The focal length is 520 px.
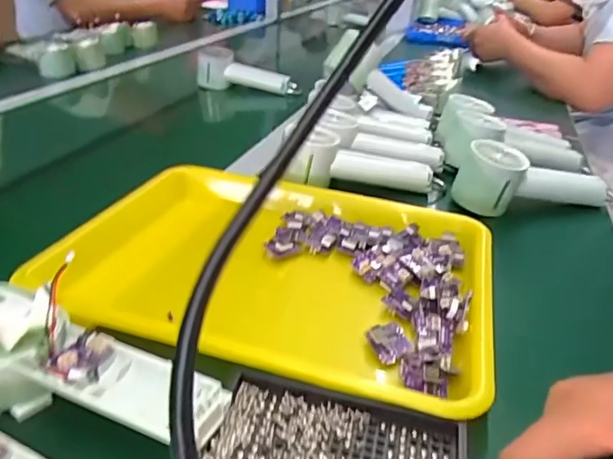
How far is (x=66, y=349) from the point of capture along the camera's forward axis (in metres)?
0.306

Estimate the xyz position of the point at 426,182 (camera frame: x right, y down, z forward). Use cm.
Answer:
(13.5, -5.3, 58.4)

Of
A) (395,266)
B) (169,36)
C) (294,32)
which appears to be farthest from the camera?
(294,32)

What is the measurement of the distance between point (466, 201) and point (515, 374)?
0.201m

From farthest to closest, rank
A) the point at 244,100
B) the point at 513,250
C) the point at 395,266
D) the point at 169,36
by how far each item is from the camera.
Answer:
1. the point at 169,36
2. the point at 244,100
3. the point at 513,250
4. the point at 395,266

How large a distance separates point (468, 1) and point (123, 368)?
1706 mm

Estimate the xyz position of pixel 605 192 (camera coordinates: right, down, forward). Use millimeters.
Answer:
(337, -41, 582)

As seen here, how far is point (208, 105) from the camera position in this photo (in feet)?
3.259

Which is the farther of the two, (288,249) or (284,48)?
(284,48)

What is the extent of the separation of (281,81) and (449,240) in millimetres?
558

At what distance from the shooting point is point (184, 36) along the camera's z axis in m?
1.598

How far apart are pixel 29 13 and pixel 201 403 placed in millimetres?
1691

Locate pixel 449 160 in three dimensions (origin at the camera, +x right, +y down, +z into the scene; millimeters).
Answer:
(184, -89, 662)

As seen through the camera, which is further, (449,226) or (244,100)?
(244,100)

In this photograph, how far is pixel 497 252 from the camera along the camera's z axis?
57.0 centimetres

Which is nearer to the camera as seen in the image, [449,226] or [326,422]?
[326,422]

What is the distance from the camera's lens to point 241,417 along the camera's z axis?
29.2 centimetres

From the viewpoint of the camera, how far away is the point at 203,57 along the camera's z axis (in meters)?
0.940

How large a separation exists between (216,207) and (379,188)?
186 millimetres

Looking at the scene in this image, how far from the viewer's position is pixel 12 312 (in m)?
0.310

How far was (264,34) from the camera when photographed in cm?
175.9

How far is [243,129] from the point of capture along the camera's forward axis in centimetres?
100.5

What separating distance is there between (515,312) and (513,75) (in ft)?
2.565
